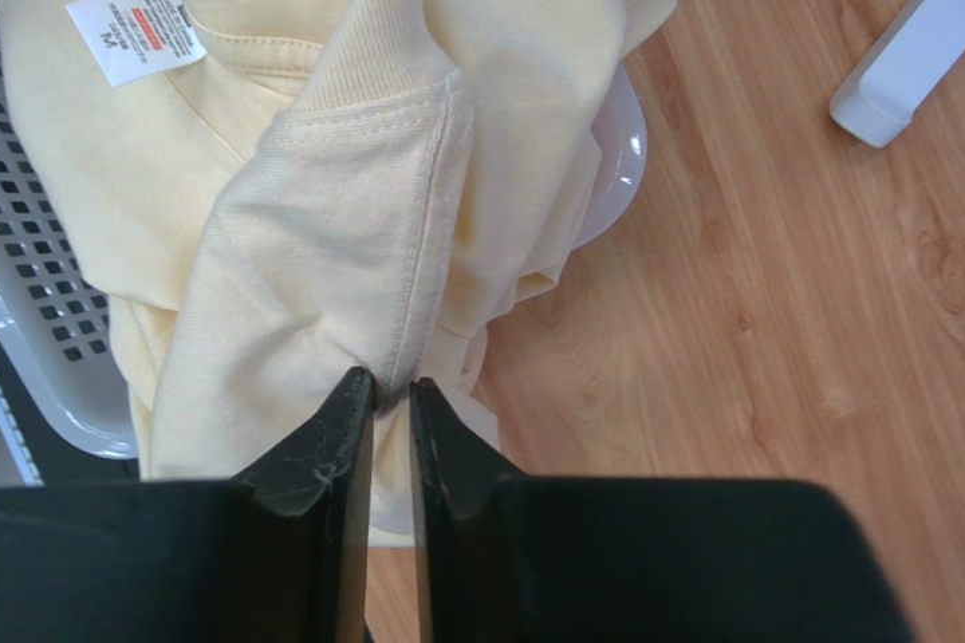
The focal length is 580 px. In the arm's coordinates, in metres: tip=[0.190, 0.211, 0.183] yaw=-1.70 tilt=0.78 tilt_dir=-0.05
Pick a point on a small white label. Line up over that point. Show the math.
Small white label: at (144, 43)
Spot straight below the gripper: (420, 318)
Gap right in the picture ~ -0.067 m
Gap up in the picture ~ 0.090 m
Picture right, in the arm's axes = (cos(yaw), sin(yaw)) = (cos(-1.70), sin(-1.70)) = (-0.129, -0.992)
Picture up, in the arm's axes = (-sin(yaw), cos(yaw)) = (0.992, -0.129)
Move = gap right * picture right + gap up * picture up = -0.067 * (-0.129, -0.992) + 0.090 * (0.992, -0.129) = (0.098, 0.055) m
Target = tip + move = (0.190, 0.211) + (0.098, 0.055) = (0.288, 0.266) m
Distance to move = sqrt(0.098**2 + 0.055**2) = 0.112 m
Lined up before moving (within 0.02 m)? 0.112 >= 0.02, so no
